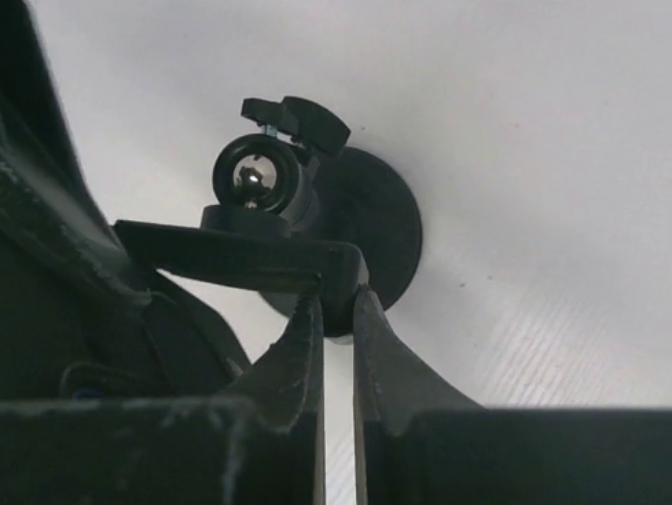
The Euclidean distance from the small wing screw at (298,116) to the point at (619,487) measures 6.5 in.
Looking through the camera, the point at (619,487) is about 1.2 in away.
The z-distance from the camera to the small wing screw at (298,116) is 7.2 in.
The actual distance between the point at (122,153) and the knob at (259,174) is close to 10.1 in.
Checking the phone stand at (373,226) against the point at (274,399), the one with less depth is the point at (274,399).
